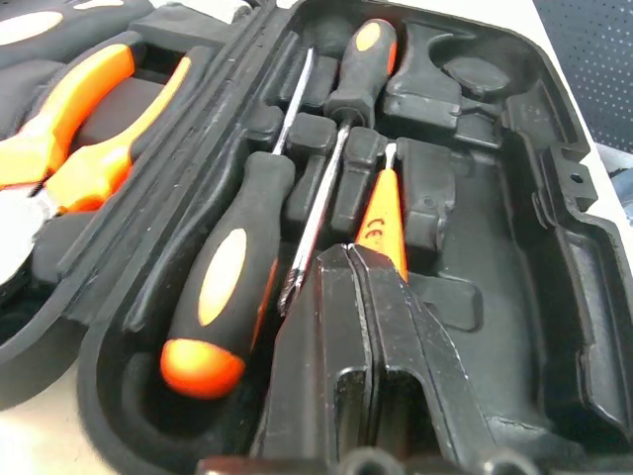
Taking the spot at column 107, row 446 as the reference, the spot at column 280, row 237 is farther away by 0.06 m.
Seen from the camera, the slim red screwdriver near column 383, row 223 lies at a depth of 0.12 m.
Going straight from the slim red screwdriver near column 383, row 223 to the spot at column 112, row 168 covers 0.09 m.
